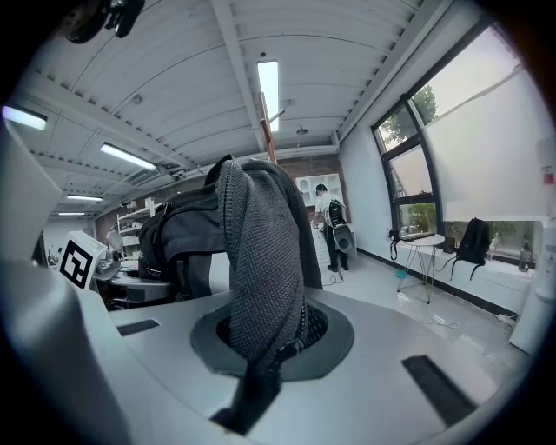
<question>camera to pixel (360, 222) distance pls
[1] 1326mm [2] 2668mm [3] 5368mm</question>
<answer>2</answer>
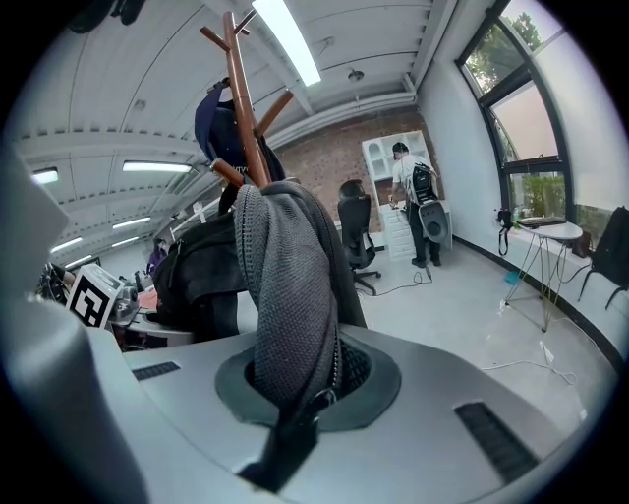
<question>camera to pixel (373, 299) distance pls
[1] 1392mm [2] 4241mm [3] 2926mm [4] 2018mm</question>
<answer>1</answer>
